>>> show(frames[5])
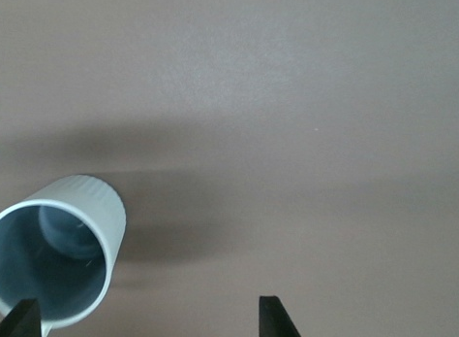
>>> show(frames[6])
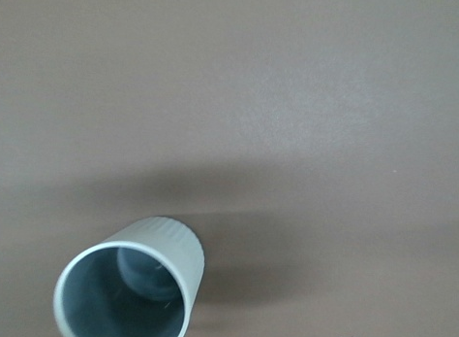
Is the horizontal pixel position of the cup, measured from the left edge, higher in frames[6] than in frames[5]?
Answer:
yes
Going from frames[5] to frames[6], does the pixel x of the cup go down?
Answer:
no
